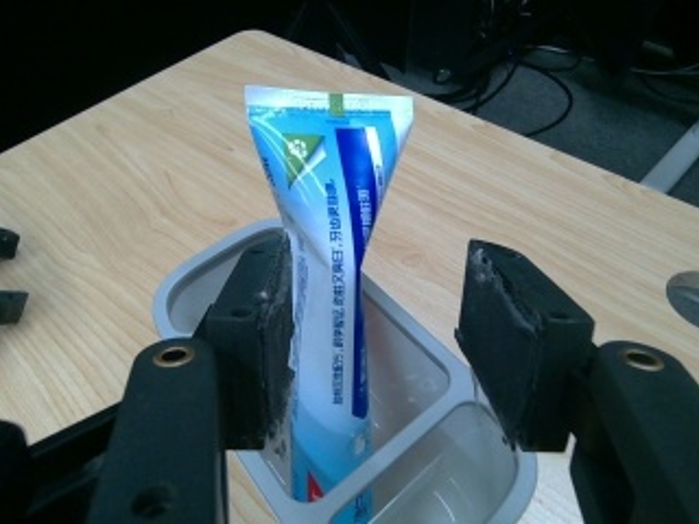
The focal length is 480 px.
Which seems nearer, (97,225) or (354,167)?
(354,167)

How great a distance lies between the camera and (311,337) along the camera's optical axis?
0.161 m

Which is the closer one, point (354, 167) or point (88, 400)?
point (354, 167)

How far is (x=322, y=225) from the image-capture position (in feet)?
0.471

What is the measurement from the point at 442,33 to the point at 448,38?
0.081 ft

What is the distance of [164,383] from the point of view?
65 millimetres

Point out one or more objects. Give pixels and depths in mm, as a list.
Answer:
- grey holder (403,435): 150 mm

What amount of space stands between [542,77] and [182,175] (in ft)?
5.285

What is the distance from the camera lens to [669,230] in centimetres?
35.2

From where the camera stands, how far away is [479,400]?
0.515 feet

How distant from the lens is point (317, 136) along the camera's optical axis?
146mm

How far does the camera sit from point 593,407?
7.2 centimetres

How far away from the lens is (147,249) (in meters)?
0.355

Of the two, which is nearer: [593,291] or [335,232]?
[335,232]

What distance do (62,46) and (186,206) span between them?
22.96 inches

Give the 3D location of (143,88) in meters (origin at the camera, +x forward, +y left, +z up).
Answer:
(0.498, 0.220, 0.185)

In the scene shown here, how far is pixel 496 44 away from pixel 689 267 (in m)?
1.479

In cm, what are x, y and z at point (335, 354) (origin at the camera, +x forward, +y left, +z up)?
(15.9, 0.5, -3.1)
